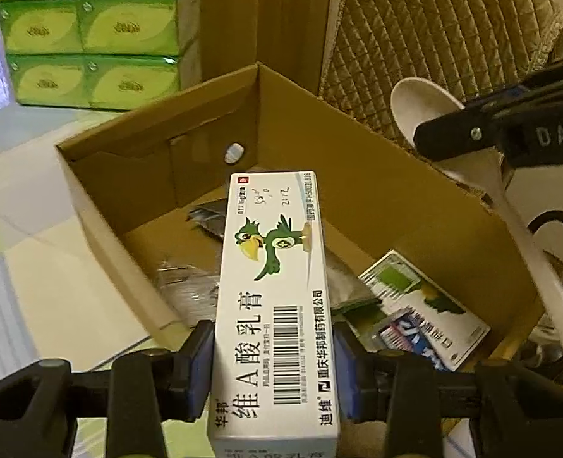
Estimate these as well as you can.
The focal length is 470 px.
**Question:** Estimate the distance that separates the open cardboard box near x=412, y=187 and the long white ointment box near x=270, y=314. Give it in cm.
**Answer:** About 23.7 cm, straight-line.

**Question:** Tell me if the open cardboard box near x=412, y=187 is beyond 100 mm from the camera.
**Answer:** Yep.

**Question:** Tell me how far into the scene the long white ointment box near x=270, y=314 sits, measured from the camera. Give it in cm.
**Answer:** Roughly 14.9 cm.

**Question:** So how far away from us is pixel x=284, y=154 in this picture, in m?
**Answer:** 0.470 m.

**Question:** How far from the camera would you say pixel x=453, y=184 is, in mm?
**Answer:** Roughly 319 mm from the viewpoint.

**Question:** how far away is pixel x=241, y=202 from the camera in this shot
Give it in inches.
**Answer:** That's 7.4 in.

